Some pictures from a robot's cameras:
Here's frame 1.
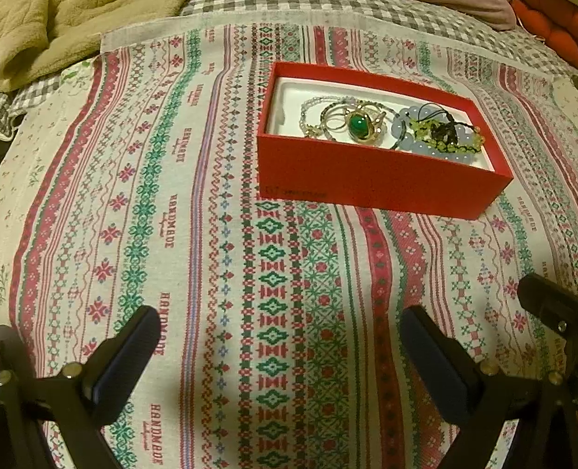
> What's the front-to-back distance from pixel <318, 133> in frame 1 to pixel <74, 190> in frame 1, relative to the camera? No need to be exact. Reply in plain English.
32 mm.
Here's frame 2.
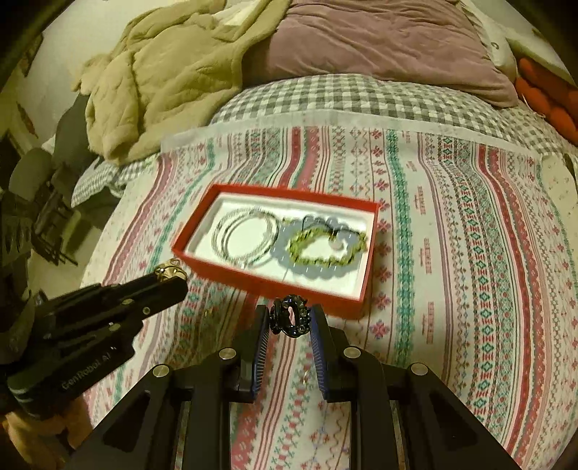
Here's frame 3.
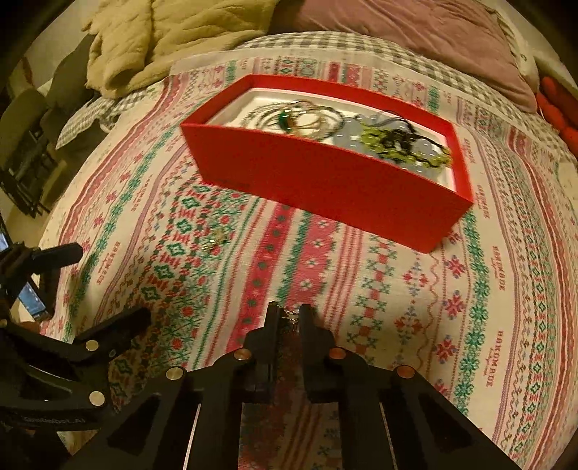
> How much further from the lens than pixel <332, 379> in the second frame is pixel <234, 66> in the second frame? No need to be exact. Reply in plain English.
Just about 323 mm.
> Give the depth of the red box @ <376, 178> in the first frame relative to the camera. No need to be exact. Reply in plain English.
The camera is 174 mm from the red box @ <376, 178> in the first frame.
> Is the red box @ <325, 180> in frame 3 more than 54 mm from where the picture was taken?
Yes
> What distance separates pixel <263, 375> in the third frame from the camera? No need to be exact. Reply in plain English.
Estimated at 68 mm.
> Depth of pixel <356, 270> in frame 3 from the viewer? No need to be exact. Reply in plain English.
Roughly 129 mm from the viewpoint.
